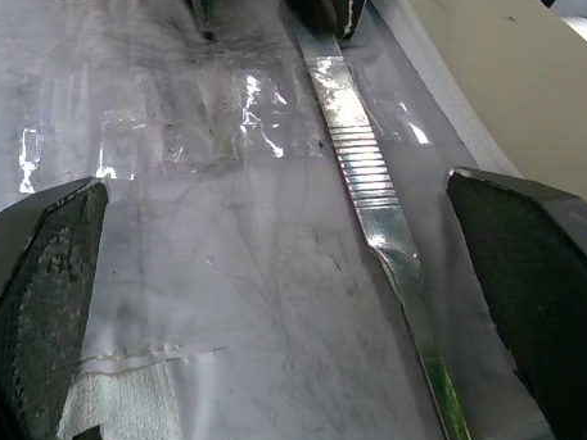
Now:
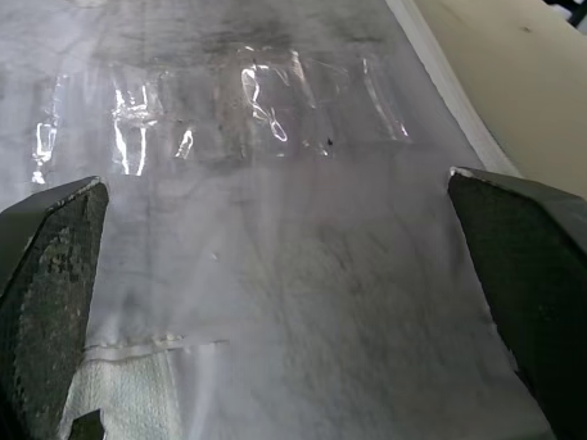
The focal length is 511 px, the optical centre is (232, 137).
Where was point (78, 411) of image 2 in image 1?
[78, 427]
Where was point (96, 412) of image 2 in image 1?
[96, 428]
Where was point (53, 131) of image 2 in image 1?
[40, 137]
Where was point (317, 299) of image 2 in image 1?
[315, 302]
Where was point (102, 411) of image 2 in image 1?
[101, 426]
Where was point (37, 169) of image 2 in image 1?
[25, 178]
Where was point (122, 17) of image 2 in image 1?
[104, 15]
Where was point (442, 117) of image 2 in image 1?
[431, 113]
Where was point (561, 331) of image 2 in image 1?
on the gripper
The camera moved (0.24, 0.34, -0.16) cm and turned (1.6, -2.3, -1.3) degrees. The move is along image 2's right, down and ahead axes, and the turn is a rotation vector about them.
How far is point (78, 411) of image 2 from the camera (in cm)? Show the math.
Match in image 1: (78, 427)
Lens distortion: small
Without the rotation = (78, 427) rotated by (-1.6, 2.3, 1.3) degrees = (91, 439)
Parallax in y = 439 - 411 = 28 px
Pixels from centre = 439 - 137 = 302 px
Depth = (focal length * move down - pixels from centre * move ahead) / parallax = (511 * 0.34 - 302 * (-0.16)) / 28 = (173.74 - (-48.32)) / 28 = 222.06 / 28 = 7.9 cm
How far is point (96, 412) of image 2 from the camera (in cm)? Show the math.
Match in image 1: (96, 428)
Lens distortion: small
Without the rotation = (96, 428) rotated by (-1.6, 2.3, 1.3) degrees = (109, 441)
Parallax in y = 441 - 412 = 29 px
Pixels from centre = 441 - 137 = 304 px
Depth = (focal length * move down - pixels from centre * move ahead) / parallax = (511 * 0.34 - 304 * (-0.16)) / 29 = (173.74 - (-48.64)) / 29 = 222.38 / 29 = 7.7 cm
